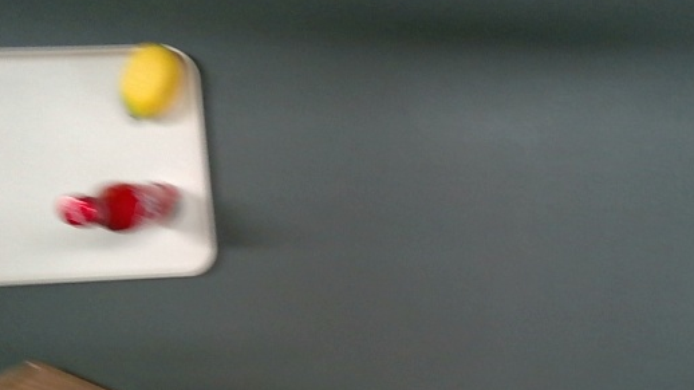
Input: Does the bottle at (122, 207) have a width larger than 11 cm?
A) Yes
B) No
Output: B)
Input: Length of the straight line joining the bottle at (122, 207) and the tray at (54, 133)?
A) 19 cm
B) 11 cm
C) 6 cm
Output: A)
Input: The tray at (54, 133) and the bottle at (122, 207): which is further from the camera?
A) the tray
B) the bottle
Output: A)
